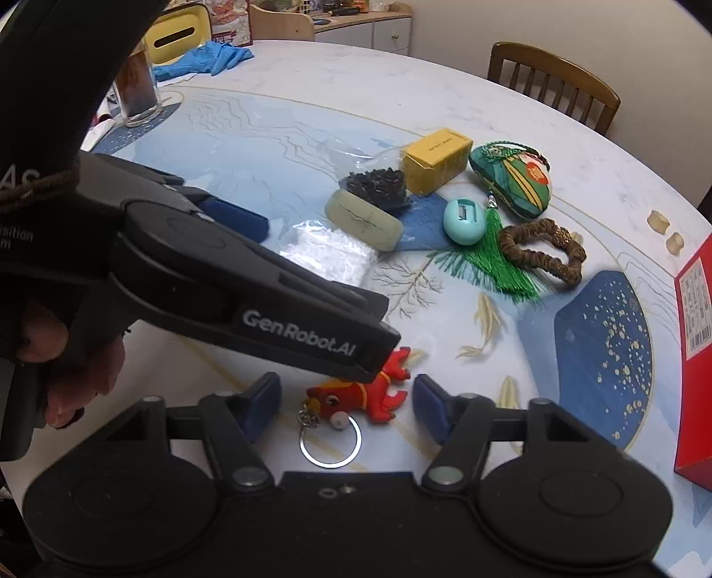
How far from the camera would you say pixel (164, 361) is? A rough figure will do. Answer: ~17 centimeters
Estimate how far from the lens pixel (464, 142) is. A rough figure will do. Answer: ~25 centimeters
Pixel (85, 412) and pixel (287, 168): which of them is farther from the lens? Answer: Pixel (287, 168)
How far is pixel (336, 340) from where the picture was taken? A rough figure will do. Answer: ~10 centimeters
Say the depth of pixel (352, 258). A rough figure will do. Answer: ~20 centimeters
What's the depth of pixel (394, 414) in this frame? A rough figure will do. Answer: ~16 centimeters
